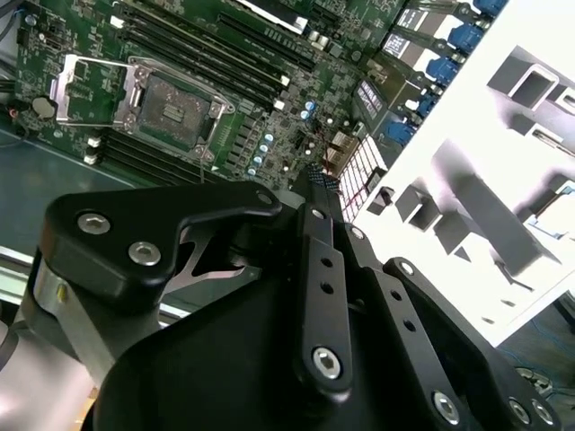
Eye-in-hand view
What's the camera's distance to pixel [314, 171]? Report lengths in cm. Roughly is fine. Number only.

16

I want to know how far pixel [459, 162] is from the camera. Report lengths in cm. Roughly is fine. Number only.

38

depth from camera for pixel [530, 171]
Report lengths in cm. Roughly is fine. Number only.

38

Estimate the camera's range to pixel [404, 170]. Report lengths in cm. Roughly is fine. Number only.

20

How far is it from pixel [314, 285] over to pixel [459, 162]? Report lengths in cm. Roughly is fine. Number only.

35

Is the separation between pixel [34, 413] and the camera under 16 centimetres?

No.

